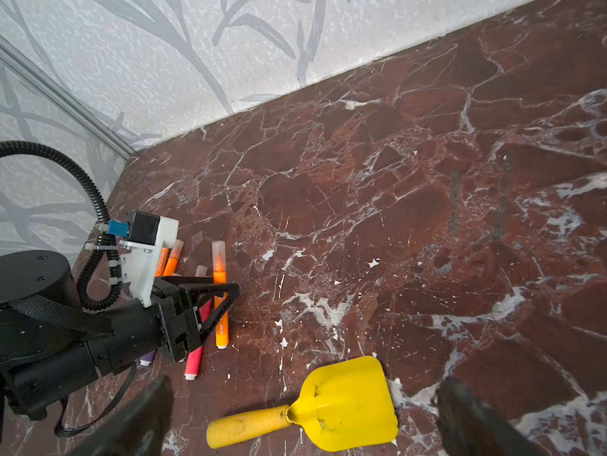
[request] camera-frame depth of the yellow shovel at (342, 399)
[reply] 0.251 metres.
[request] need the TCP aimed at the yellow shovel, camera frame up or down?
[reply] Down.
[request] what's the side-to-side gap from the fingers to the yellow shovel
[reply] 0.041 metres to the right.
